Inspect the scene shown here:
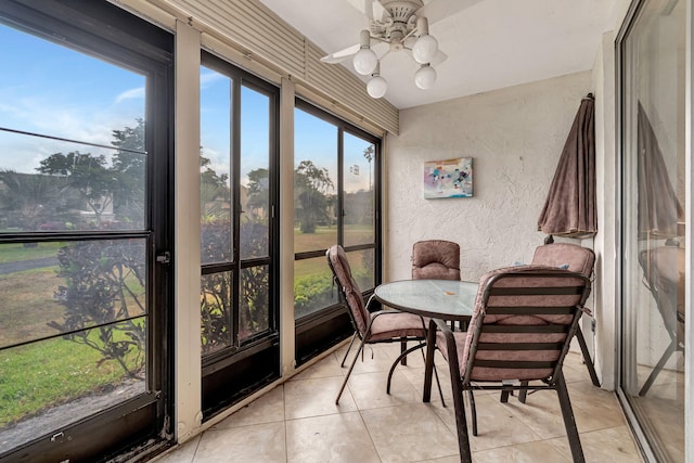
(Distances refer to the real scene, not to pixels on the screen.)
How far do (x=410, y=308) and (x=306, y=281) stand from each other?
1.30 m

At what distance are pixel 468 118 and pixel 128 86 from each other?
3123 millimetres

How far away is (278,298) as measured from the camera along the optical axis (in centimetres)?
241

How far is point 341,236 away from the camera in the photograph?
333 cm

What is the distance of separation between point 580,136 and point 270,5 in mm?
2683

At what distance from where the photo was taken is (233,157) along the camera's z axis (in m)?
2.10

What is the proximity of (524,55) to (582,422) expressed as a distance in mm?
2750

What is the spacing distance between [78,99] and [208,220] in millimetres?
835

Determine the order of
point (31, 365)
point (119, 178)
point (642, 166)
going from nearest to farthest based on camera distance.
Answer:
point (31, 365)
point (119, 178)
point (642, 166)

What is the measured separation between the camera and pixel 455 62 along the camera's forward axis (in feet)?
9.00

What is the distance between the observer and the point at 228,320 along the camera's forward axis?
209cm

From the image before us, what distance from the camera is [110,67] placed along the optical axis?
153cm

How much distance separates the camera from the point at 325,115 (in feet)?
10.0

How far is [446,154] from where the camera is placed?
3592 millimetres

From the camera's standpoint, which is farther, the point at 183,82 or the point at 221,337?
the point at 221,337

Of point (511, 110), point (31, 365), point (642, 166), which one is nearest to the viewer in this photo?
point (31, 365)

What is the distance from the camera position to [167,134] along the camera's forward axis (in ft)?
5.60

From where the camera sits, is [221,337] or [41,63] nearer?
[41,63]

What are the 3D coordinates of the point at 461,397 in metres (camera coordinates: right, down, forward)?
(0.52, 0.75, 1.42)

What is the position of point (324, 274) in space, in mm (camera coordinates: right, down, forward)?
(-222, 433, 3135)

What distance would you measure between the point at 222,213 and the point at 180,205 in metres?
0.36

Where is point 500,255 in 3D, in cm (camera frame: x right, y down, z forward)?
(162, 25, 332)
